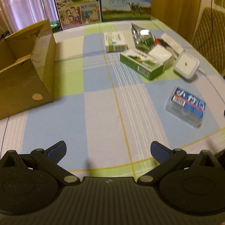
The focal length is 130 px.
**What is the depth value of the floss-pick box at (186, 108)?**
22.0cm

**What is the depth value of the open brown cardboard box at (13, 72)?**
17.1cm

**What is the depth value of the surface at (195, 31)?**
67.0cm

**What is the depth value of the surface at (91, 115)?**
26.0cm

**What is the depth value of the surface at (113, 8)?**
49.8cm

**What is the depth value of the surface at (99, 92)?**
29.6cm

